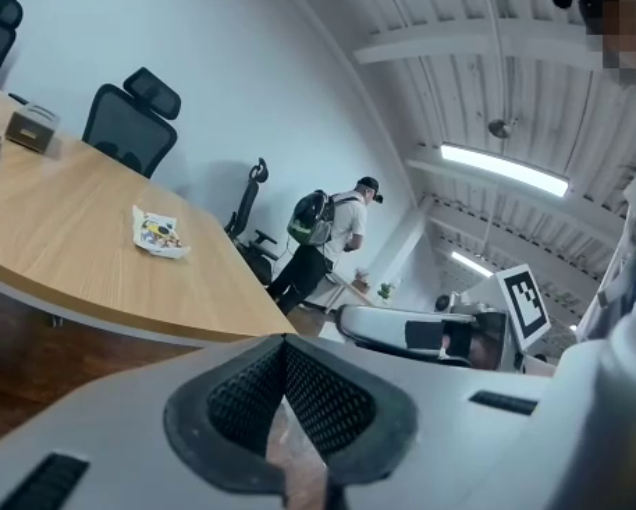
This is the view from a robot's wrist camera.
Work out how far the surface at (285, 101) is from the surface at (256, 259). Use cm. 145.9
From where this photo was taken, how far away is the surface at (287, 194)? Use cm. 211.3
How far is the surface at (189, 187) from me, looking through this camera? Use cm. 145.5
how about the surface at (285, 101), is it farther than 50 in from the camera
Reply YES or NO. YES.
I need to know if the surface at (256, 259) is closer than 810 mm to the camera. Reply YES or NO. NO.
